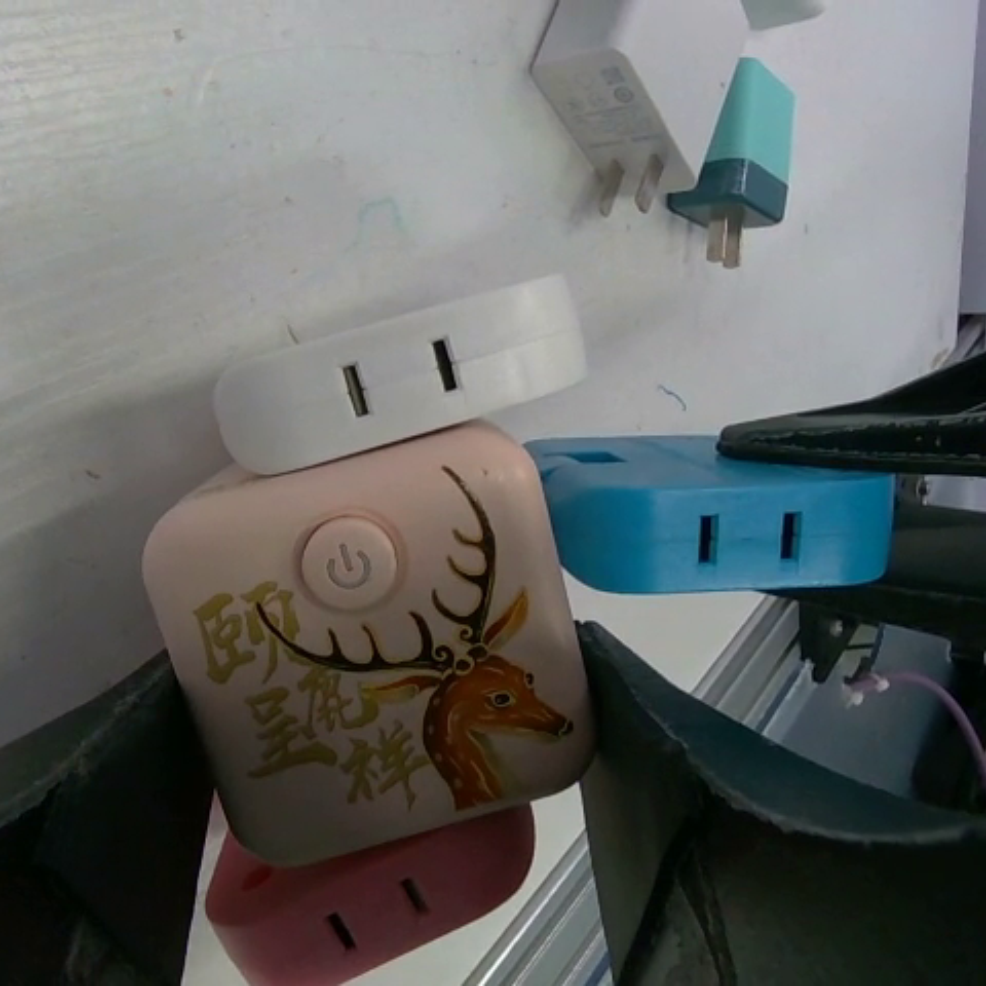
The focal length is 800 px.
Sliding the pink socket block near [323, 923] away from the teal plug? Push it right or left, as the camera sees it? left
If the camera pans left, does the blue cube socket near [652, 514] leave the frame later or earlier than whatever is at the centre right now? earlier
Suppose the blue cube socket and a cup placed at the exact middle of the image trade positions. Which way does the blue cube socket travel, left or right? left
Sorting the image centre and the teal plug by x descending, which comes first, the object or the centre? the object
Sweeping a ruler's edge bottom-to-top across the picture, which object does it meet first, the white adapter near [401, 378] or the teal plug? the white adapter
